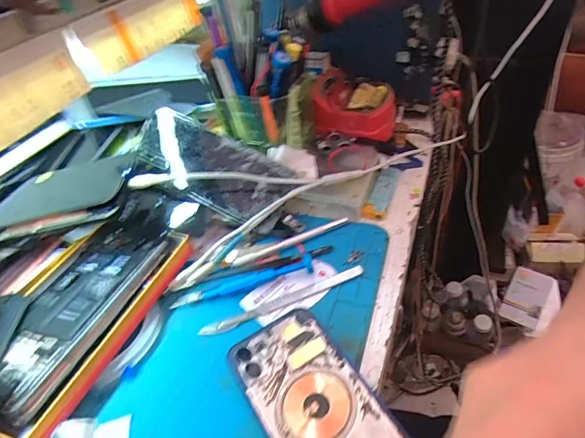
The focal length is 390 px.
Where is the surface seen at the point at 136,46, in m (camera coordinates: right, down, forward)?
(-0.132, -0.148, 0.355)

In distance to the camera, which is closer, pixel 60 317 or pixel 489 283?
pixel 60 317

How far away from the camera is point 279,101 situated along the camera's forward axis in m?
0.37

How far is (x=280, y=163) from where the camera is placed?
393 mm

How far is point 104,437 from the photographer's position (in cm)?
26.3

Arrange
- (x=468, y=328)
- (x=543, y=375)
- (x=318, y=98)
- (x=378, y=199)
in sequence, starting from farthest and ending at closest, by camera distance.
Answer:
1. (x=468, y=328)
2. (x=318, y=98)
3. (x=378, y=199)
4. (x=543, y=375)

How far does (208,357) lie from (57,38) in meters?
0.25

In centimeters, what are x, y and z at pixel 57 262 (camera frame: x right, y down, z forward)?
(-20.1, 3.7, 36.7)

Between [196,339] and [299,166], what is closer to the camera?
[196,339]

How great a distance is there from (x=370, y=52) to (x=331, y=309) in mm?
321

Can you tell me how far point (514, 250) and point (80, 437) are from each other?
138.5 centimetres

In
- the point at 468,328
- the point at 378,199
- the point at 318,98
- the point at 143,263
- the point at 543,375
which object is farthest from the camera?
the point at 468,328

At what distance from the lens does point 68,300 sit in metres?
0.33

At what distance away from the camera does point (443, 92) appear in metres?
0.50

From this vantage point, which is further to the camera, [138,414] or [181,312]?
[181,312]

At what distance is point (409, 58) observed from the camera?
0.46m

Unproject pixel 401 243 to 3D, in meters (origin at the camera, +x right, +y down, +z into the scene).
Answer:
(0.103, 0.023, 0.357)

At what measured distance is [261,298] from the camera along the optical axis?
0.33 metres

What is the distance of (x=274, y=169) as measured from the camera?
38.7cm

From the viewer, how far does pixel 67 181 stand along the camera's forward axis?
390 millimetres

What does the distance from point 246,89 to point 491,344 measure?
0.95 meters

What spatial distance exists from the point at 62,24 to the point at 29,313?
21.8cm

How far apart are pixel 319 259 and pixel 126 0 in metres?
0.27
